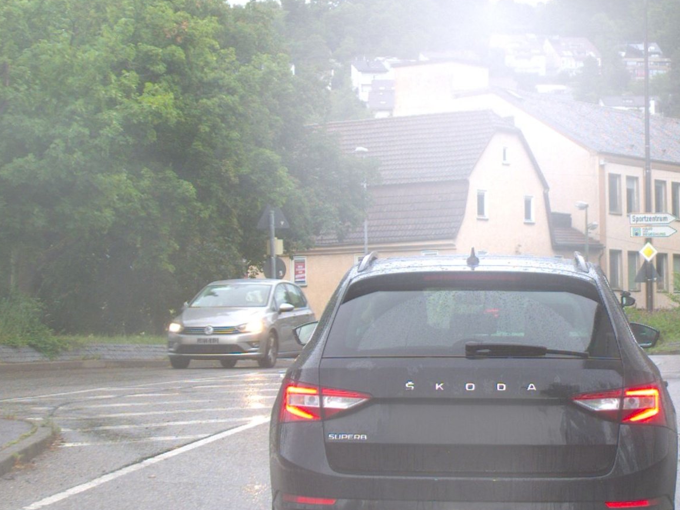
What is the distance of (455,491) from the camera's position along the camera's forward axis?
306 inches

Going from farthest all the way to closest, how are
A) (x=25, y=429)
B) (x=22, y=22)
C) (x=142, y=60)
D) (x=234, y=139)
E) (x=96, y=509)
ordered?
(x=234, y=139) > (x=142, y=60) > (x=22, y=22) > (x=25, y=429) > (x=96, y=509)

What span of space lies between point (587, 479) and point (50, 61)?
27.9 meters

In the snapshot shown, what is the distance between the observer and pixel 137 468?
13655 millimetres

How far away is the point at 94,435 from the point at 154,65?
24793 mm

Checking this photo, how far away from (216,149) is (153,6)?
160 inches

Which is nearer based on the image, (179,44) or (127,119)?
(127,119)

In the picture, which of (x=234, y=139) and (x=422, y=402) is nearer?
(x=422, y=402)

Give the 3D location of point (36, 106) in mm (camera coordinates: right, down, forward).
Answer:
(-5270, -2560, 35011)

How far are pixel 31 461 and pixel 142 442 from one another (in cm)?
253

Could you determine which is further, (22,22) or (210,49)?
(210,49)

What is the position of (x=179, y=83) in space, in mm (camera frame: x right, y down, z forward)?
(-3213, -3401, 40371)

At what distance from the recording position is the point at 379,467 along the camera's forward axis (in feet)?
25.5

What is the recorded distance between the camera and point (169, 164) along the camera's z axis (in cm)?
4308

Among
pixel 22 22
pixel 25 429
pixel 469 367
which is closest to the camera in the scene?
pixel 469 367

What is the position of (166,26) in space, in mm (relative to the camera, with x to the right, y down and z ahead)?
(-3527, -4610, 40903)

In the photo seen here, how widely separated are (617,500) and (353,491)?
3.34ft

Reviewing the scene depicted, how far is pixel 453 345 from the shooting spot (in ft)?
25.5

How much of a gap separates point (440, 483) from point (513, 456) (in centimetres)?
30

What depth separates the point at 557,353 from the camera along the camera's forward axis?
7.72 metres

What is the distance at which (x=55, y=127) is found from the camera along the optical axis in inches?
1321

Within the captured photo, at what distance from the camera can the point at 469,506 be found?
7.72 m

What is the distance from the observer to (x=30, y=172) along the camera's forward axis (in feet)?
106
